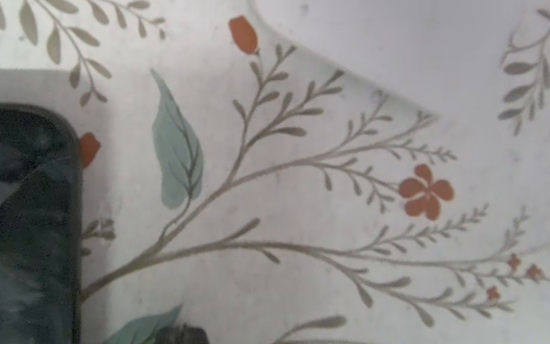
How far does pixel (227, 93) sit from pixel (138, 179) (centimeters)? Number only.
Answer:
3.1
quick q: pixel (138, 179) farther from cam than pixel (351, 322)? (Y/N)
Answer:
N
For pixel (127, 137) and pixel (406, 174), which is farther from the camera?
Answer:
pixel (406, 174)
